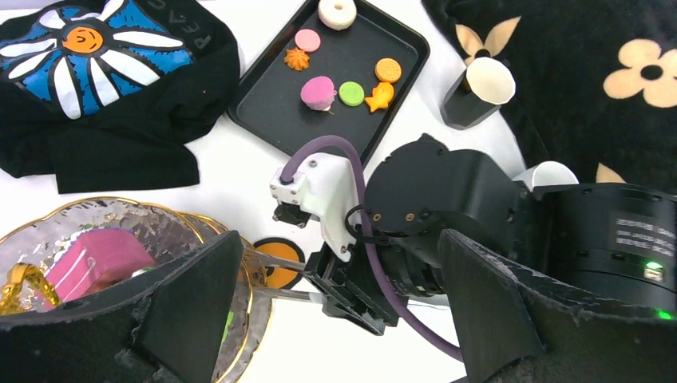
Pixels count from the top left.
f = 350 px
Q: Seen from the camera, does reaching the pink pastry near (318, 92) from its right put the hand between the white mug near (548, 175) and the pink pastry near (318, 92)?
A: Yes.
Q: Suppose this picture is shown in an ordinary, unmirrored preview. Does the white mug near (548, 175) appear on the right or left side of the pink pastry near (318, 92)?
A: Right.
